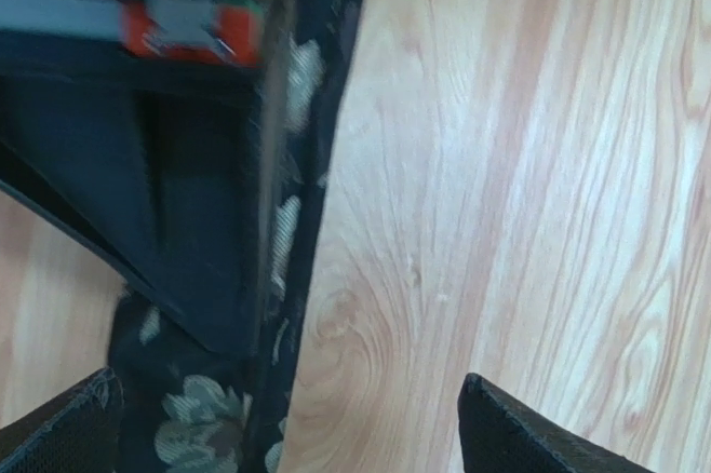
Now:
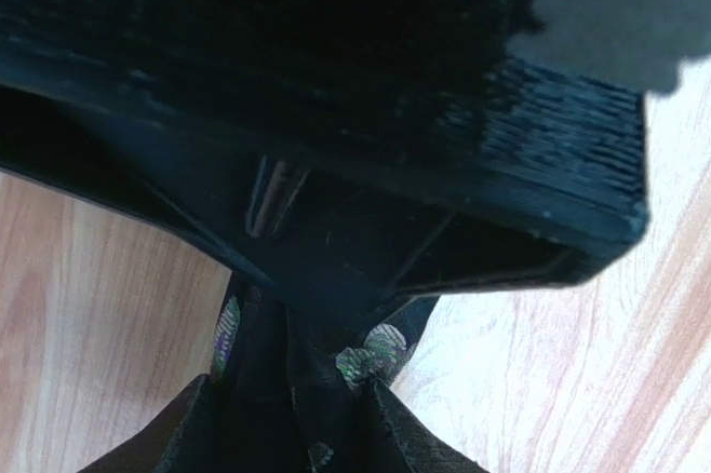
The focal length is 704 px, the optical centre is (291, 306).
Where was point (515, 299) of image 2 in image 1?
[379, 106]
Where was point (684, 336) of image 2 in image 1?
[511, 119]
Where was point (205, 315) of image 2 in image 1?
hidden
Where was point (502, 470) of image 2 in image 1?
[399, 244]
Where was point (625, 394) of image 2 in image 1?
[479, 170]
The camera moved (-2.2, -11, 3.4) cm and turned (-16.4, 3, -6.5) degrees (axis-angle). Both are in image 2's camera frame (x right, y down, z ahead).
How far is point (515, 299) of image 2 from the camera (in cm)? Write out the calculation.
Same point in image 1: (379, 106)
Lens distortion: small
Without the rotation = (379, 106) rotated by (16.4, -3, 6.5) degrees = (388, -124)
Parallax in y = -124 - 299 = -423 px
Pixels from centre = -124 - 306 = -430 px
Depth = (focal length * move down - pixels from centre * move ahead) / parallax = (704 * (-11) - (-430) * 3.4) / (-423) = (-7744 - (-1462)) / (-423) = -6282 / (-423) = 14.9 cm
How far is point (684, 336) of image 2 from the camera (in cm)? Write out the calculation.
Same point in image 1: (511, 119)
Lens distortion: small
Without the rotation = (511, 119) rotated by (16.4, -3, 6.5) degrees = (529, -87)
Parallax in y = -87 - 336 = -423 px
Pixels from centre = -87 - 306 = -393 px
Depth = (focal length * move down - pixels from centre * move ahead) / parallax = (704 * (-11) - (-393) * 3.4) / (-423) = (-7744 - (-1336.2)) / (-423) = -6407.8 / (-423) = 15.1 cm
